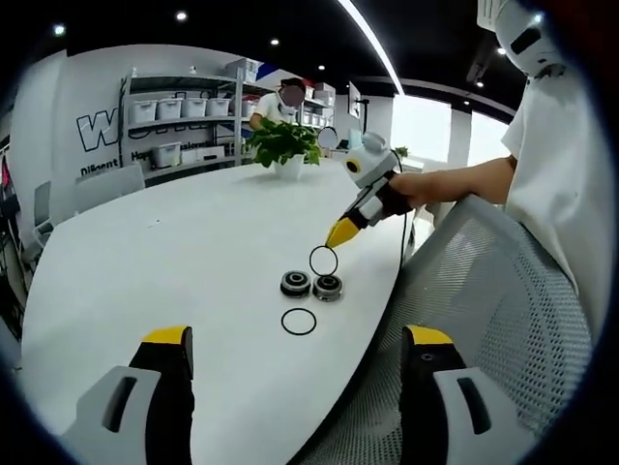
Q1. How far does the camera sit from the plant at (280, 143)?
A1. about 856 millimetres

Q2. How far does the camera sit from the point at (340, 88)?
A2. about 4738 millimetres

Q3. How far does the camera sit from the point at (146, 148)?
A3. about 1818 millimetres

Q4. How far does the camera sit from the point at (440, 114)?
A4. about 3947 millimetres

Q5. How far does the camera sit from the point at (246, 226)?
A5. about 479 millimetres

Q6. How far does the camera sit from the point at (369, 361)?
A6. about 203 millimetres

